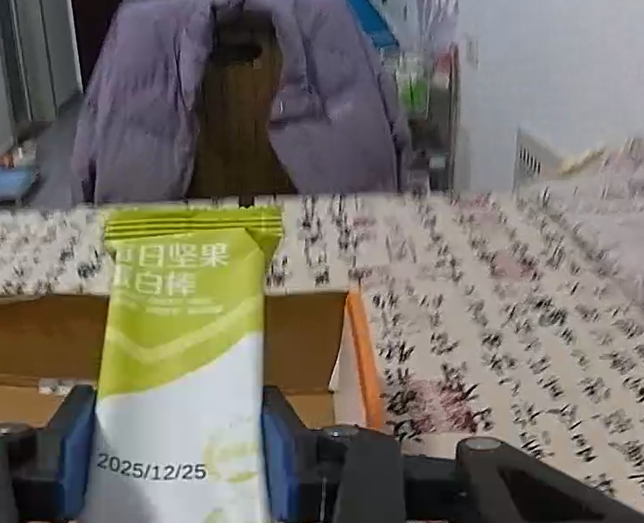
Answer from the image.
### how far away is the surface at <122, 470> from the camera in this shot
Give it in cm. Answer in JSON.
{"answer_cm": 11.5}

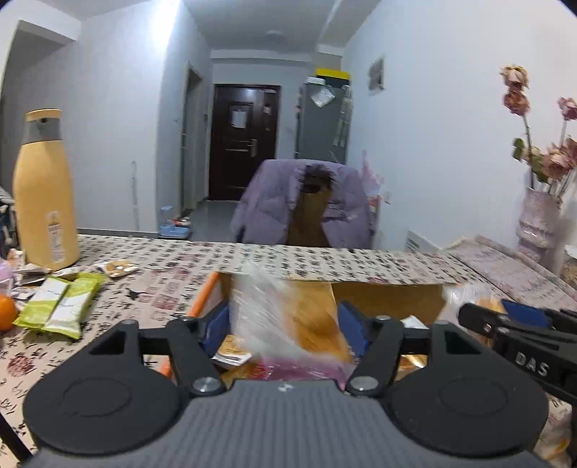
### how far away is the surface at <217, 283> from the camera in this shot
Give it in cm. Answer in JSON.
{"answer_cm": 30.4}

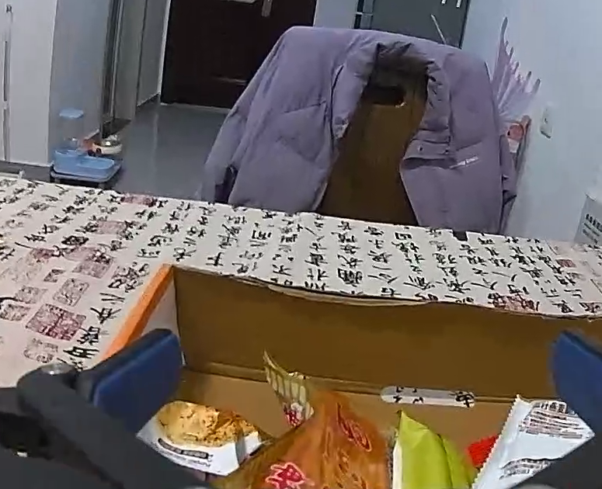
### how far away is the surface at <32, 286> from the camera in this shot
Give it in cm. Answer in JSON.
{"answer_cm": 41.0}

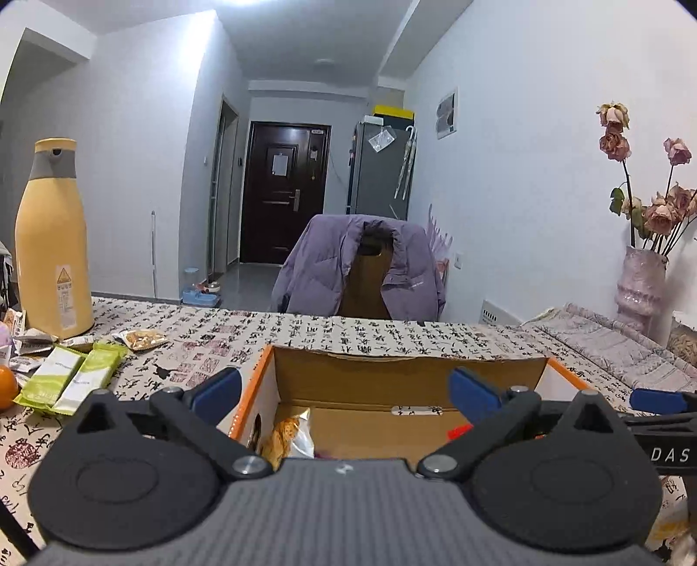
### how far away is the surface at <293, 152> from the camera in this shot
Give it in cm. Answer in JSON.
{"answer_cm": 434.5}

